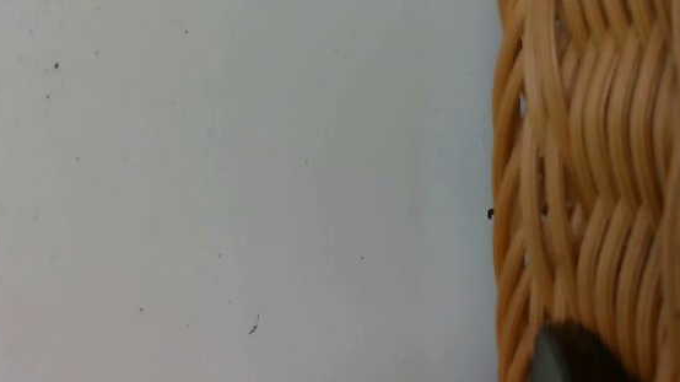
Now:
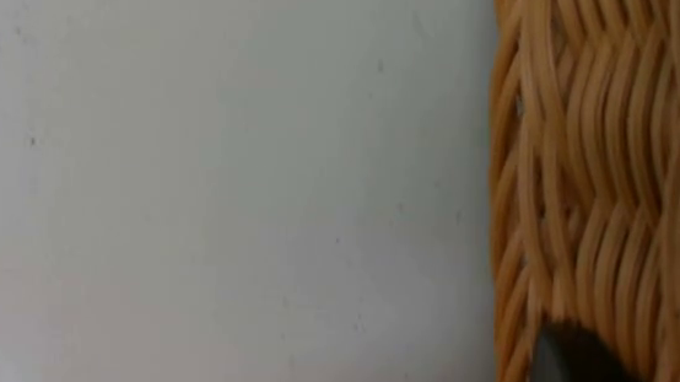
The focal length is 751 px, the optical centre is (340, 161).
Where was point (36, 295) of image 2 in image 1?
[274, 96]
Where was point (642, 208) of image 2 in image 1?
moved
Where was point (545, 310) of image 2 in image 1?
moved
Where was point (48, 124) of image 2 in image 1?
out of view
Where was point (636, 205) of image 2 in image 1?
moved
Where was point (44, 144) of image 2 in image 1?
out of view
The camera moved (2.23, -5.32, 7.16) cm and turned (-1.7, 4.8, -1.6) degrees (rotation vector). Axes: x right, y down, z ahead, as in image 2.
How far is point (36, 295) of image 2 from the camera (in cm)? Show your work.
Same point in image 1: (274, 96)
Lens distortion: small
Corrected for the turn = (274, 96) rotated by (1.7, -4.8, 1.6) degrees = (212, 70)
Parallax in y = 70 - 295 = -225 px
Pixels from centre = 70 - 161 = -91 px
Depth = (focal length * move down - pixels from centre * move ahead) / parallax = (751 * (-5.32) - (-91) * 7.16) / (-225) = (-3995.32 - (-651.56)) / (-225) = -3343.76 / (-225) = 14.9 cm
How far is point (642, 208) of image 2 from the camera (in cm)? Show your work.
Same point in image 1: it moved, so can't triangulate
Depth by eye: about 12.5 cm
